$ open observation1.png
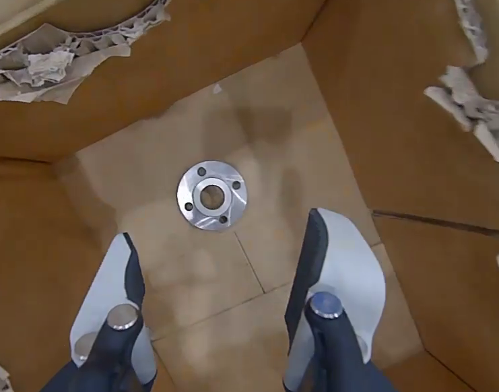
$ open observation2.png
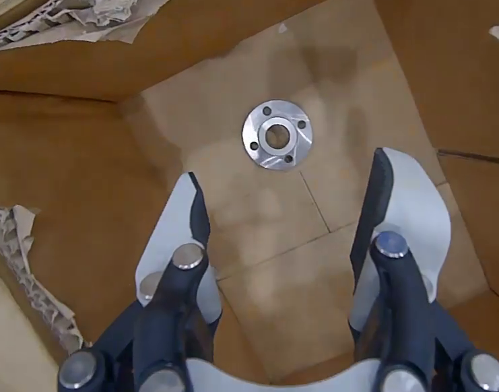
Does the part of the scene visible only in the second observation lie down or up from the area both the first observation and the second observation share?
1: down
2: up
1: down
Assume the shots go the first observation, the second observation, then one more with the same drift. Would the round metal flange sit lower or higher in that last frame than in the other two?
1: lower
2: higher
2: higher
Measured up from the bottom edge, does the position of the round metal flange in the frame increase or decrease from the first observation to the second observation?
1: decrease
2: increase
2: increase
